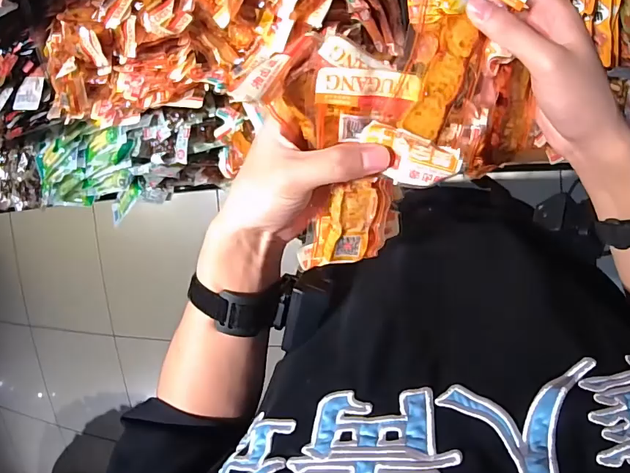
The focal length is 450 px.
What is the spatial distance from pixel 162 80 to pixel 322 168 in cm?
46.5

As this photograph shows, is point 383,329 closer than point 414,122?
No

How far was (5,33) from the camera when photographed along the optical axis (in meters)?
0.597

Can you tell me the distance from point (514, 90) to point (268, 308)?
0.234 meters

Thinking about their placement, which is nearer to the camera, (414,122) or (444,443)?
(444,443)

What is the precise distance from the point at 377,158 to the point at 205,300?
6.48 inches

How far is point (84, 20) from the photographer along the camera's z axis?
54.3 cm

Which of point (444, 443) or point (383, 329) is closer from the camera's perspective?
point (444, 443)

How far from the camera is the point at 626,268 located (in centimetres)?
29.0

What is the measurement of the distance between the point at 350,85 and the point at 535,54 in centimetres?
11.0

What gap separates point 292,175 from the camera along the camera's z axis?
0.256m

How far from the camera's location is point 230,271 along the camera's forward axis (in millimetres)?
318

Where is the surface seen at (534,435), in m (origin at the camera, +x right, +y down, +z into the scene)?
(0.103, 0.094, 0.180)

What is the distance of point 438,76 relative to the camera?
0.798ft

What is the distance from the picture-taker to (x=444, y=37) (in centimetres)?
24.4

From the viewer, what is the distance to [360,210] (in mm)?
294

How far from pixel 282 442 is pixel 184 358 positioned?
0.141m

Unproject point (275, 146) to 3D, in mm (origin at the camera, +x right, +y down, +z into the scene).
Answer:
(-24, -54, 267)

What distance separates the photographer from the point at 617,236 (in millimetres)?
270

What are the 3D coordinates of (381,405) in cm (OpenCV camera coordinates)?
(3.5, 9.0, 22.8)

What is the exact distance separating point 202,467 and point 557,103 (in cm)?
32.7
